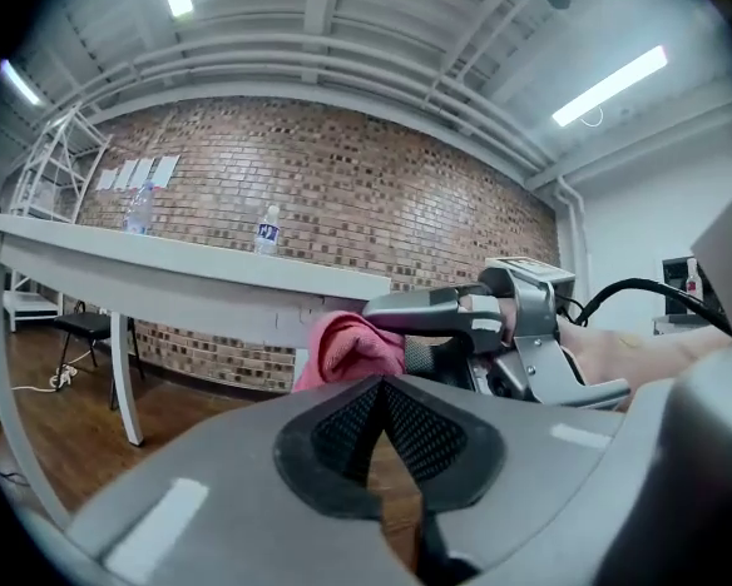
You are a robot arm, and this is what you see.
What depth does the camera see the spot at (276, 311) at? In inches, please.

approx. 6.5 in

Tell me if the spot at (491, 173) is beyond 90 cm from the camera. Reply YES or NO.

YES

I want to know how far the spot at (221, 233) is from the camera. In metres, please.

approx. 1.068 m

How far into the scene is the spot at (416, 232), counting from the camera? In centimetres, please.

approx. 138.4 cm

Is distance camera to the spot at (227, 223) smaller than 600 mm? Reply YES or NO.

NO

